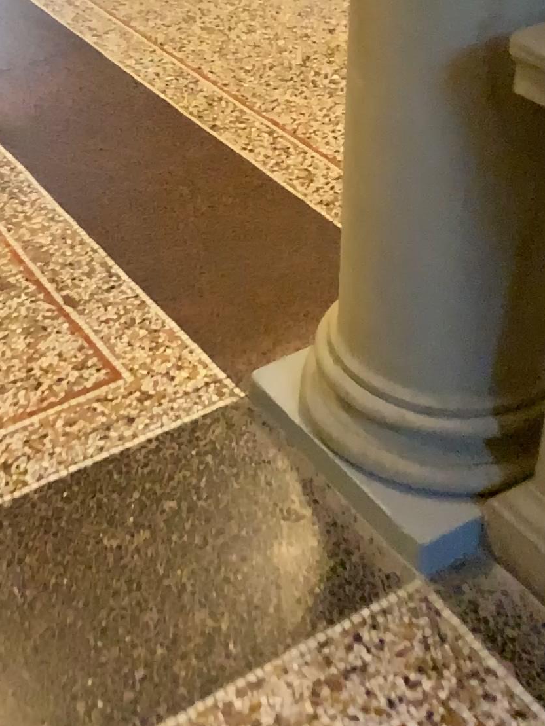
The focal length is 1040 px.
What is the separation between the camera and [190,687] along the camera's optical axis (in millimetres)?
1586

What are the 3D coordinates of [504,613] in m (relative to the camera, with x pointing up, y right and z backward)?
(-0.40, 0.37, -1.68)

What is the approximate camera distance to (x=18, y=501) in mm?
1870

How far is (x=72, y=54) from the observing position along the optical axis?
346 centimetres

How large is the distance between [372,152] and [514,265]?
0.28m

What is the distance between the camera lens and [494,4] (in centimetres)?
129

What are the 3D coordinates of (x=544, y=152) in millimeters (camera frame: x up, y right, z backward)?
(296, 381, -1469)

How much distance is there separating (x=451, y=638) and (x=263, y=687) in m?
0.30

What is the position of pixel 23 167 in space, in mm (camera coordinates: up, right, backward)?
(543, -692, -2842)

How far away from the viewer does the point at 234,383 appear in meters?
2.11

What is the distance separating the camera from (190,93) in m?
3.19

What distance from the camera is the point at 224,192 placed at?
8.93 ft

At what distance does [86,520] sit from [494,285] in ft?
2.66

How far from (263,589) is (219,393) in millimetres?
484

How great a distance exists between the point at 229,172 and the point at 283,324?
709mm

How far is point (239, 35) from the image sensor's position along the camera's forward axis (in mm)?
3551

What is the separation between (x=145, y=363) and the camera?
7.08 feet
